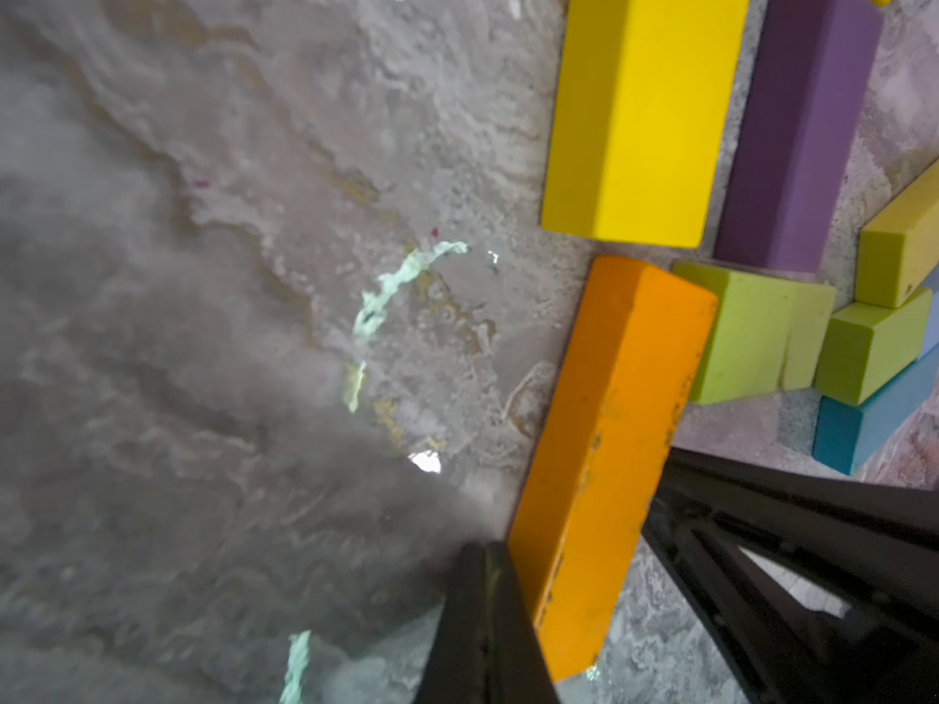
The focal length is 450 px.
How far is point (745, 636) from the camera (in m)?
0.102
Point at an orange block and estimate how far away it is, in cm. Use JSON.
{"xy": [645, 320], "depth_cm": 8.7}
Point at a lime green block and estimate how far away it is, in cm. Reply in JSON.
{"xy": [874, 337], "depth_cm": 16.0}
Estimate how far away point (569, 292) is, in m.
0.094
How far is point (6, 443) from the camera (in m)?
0.051
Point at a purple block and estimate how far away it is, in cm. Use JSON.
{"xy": [820, 36], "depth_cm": 9.9}
